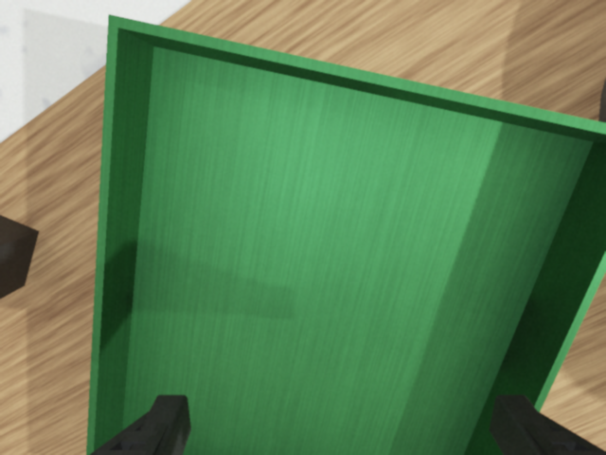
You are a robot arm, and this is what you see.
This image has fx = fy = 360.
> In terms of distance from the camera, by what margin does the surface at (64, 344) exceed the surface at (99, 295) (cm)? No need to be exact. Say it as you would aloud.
three centimetres
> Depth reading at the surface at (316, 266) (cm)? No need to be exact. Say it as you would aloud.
thirteen centimetres
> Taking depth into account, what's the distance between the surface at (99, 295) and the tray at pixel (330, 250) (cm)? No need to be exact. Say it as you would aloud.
eight centimetres
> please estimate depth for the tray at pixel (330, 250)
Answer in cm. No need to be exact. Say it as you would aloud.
thirteen centimetres
